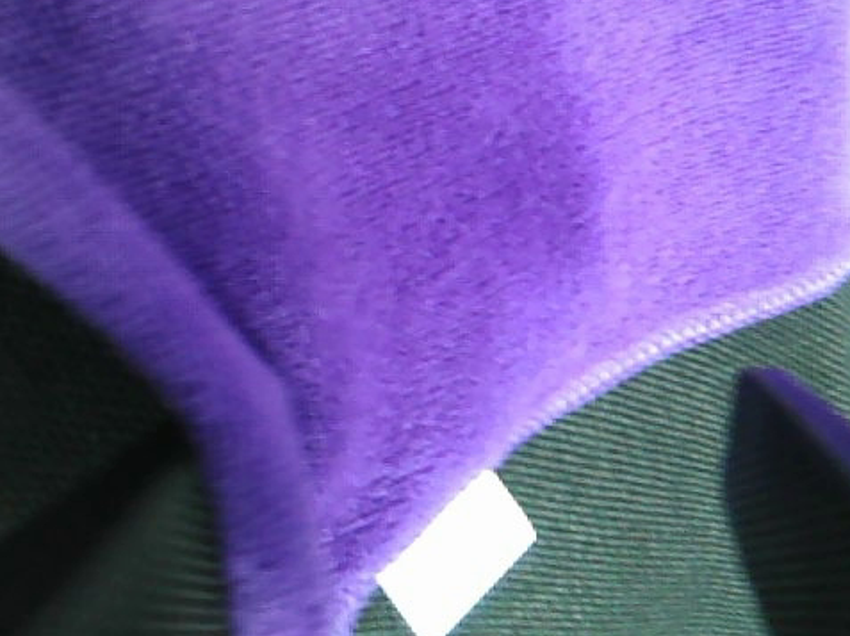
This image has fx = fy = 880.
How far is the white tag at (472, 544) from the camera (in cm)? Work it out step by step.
Real size ≈ 2.4 cm
Edge pixels: (402, 615), (514, 503)
Size in pixels = sqrt((514 - 402)^2 + (615 - 503)^2) = 158 px
Depth = focal length * real size / size in pixels = 880 * 2.4 / 158 = 13.4 cm
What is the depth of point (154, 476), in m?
0.088
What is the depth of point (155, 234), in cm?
10.0
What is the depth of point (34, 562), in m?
0.073
